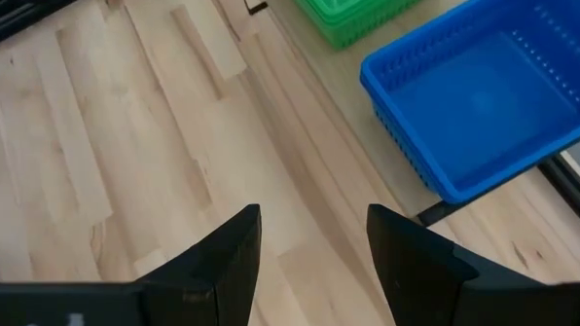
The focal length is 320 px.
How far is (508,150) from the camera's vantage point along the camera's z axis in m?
0.242

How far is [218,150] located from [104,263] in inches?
8.76

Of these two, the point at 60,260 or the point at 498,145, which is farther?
the point at 60,260

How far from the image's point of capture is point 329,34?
0.894ft

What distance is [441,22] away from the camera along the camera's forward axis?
22.2cm

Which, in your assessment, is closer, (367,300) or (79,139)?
(367,300)

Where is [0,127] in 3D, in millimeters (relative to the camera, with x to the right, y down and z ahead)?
(-487, -59, 525)

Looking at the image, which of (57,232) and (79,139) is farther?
(79,139)

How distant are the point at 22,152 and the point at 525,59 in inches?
26.66

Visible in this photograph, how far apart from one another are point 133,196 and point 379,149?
360 millimetres

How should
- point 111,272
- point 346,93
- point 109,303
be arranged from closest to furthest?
point 109,303, point 346,93, point 111,272

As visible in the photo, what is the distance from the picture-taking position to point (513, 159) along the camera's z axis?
207mm

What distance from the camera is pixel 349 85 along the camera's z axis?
296mm

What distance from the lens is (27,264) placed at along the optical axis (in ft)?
1.486

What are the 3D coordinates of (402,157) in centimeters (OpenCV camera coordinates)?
(9.6, -0.5, 27.0)

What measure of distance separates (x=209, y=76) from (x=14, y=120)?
346 mm

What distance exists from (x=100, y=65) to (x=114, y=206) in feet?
0.817

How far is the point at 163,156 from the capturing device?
469 millimetres

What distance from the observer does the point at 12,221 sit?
47.5 centimetres

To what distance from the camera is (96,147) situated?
1.605 ft

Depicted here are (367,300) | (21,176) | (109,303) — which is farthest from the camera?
(21,176)

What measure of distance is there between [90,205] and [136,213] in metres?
0.078

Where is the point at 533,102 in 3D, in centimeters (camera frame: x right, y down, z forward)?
(19.5, -4.8, 25.1)
